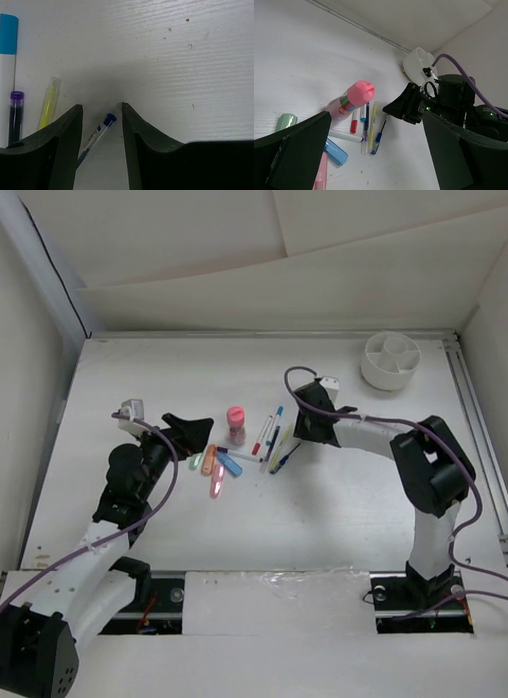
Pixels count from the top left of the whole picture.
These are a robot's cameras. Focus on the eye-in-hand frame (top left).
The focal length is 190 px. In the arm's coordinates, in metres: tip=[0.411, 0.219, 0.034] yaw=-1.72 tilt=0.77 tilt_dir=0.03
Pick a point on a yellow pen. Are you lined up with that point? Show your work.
Yellow pen: at (48, 103)
Where the gripper would land if lowered straight down: (102, 106)
Offset right in the picture ≈ -0.045 m
Offset up in the picture ≈ 0.001 m
Picture right, in the arm's axes = (cos(yaw), sin(yaw)) = (cos(-1.72), sin(-1.72)) = (-0.149, -0.989)
Picture up, in the arm's axes = (-sin(yaw), cos(yaw)) = (0.989, -0.149)
Move = offset right × picture right + offset up × picture up = -0.045 × (-0.149, -0.989) + 0.001 × (0.989, -0.149) = (0.008, 0.044) m
Goal = tip + move = (0.411, 0.219) + (0.008, 0.044) = (0.419, 0.263) m
Distance to move = √(0.008² + 0.044²) = 0.045 m
Lined up (within 0.02 m)? 0.045 ≥ 0.02, so no
